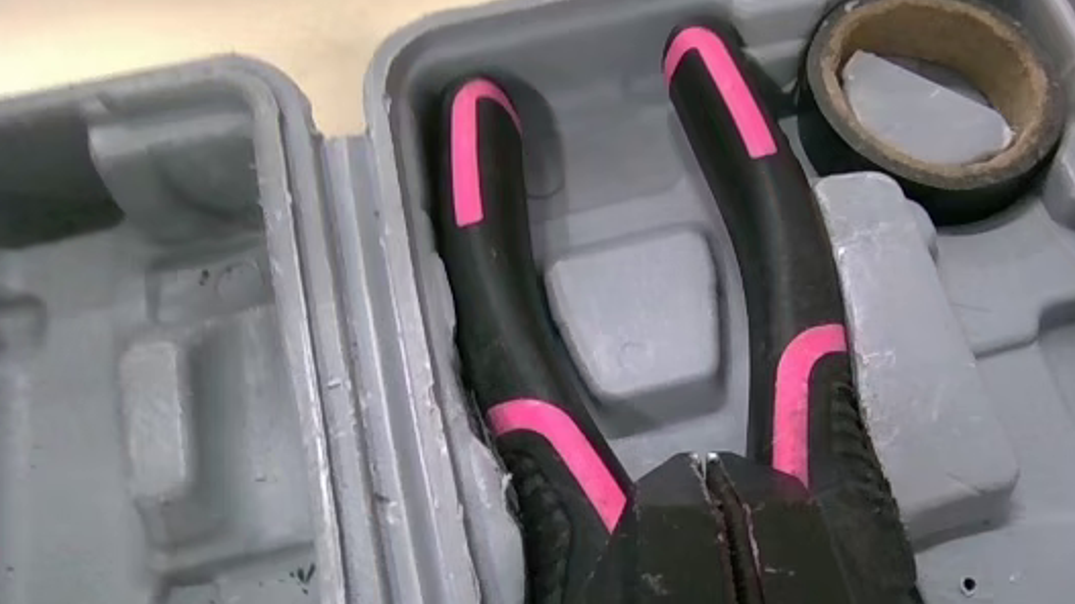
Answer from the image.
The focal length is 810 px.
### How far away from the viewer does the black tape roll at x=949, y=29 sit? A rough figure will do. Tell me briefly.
14 centimetres from the camera.

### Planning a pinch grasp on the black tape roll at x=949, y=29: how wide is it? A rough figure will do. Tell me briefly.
The black tape roll at x=949, y=29: about 4 centimetres.

